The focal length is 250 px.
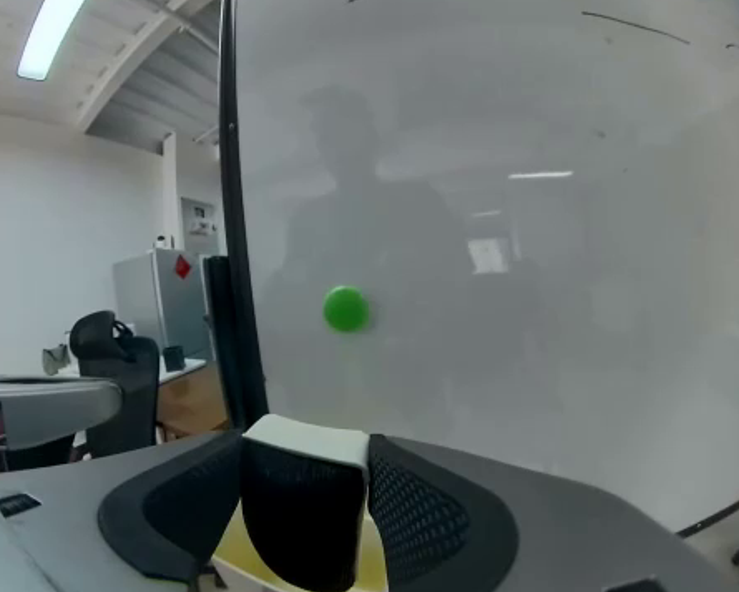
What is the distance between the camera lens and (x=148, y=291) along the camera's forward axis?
5.145 feet

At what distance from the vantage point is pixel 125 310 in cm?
160.3

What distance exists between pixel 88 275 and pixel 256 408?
2689 millimetres

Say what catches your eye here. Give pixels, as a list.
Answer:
- eraser (306, 522)

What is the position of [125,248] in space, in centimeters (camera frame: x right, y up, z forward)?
(-241.5, 53.3, 177.9)

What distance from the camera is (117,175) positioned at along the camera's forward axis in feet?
5.47

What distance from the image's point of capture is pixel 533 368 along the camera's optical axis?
158 millimetres

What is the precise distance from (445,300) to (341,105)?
0.16 m

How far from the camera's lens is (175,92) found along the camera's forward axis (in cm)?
163.7

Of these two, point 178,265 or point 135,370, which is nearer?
point 135,370

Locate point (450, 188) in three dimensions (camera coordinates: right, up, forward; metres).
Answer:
(0.055, 0.070, 0.163)

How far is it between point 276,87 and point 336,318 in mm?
209

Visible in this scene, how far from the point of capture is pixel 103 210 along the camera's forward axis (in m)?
1.55

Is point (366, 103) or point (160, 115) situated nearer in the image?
point (366, 103)

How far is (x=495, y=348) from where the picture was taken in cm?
16.3

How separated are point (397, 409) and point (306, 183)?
0.597 feet

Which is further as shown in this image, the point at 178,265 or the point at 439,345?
the point at 178,265

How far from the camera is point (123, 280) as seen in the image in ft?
5.17
